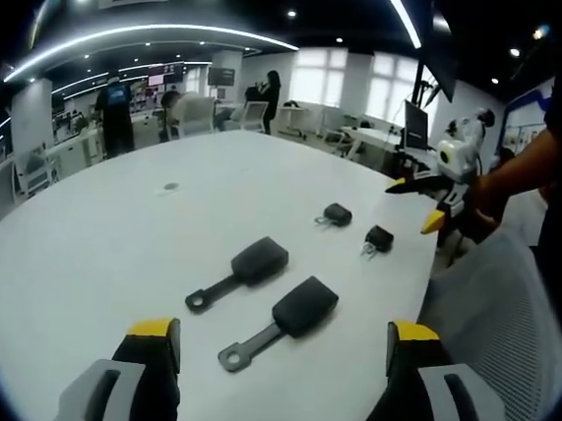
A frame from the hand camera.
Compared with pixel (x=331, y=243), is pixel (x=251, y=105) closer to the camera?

no

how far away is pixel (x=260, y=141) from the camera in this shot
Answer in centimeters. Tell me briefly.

The estimated depth of pixel (x=260, y=141) from the camera is 100.1 cm.

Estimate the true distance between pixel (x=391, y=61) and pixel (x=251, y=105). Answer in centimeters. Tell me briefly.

Going straight from pixel (x=391, y=61) to pixel (x=251, y=105) covers 315.3 cm.

